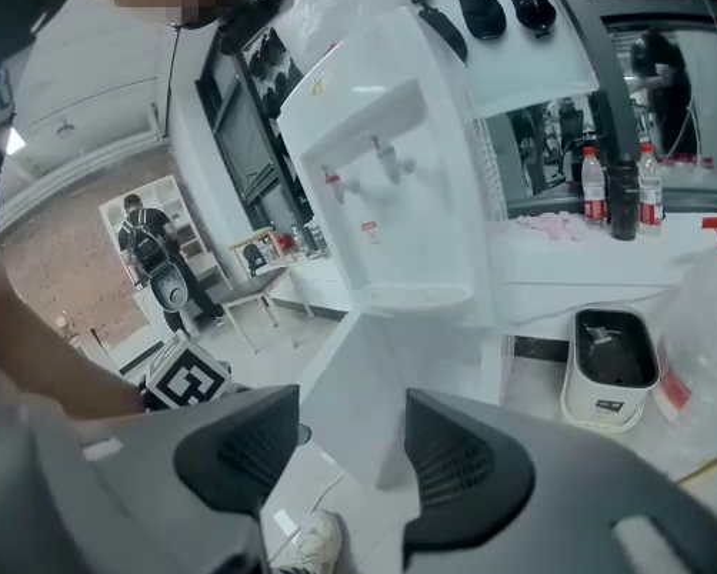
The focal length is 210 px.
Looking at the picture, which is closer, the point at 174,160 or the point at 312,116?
the point at 312,116

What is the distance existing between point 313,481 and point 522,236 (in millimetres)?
943

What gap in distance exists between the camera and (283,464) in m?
0.092

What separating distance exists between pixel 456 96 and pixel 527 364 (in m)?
0.746

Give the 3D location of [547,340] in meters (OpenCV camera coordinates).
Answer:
(0.571, 0.163, 0.529)

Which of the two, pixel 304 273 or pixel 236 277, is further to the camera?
pixel 236 277

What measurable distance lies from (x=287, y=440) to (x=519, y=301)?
67.3cm

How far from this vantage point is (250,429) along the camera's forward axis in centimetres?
7.1

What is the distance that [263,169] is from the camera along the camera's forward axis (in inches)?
59.27

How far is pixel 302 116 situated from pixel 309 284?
3.615 feet

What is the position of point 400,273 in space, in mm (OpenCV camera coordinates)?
(77, -25, 392)

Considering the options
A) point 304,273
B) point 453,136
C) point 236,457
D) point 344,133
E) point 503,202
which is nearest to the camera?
point 236,457

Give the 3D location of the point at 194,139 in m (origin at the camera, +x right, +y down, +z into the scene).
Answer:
(-1.656, -1.505, 1.613)

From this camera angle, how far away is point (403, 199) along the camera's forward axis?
0.312m

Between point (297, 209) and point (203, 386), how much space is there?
145.2 cm

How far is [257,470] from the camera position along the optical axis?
7.3 cm

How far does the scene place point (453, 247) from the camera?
0.972ft

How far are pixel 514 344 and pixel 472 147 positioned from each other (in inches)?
25.37

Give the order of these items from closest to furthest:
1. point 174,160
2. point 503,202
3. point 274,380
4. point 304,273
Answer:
point 503,202 → point 274,380 → point 304,273 → point 174,160

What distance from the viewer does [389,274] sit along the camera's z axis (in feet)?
1.352

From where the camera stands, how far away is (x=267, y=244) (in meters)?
1.938

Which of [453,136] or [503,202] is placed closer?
[453,136]

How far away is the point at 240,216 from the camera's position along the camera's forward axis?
6.694 ft
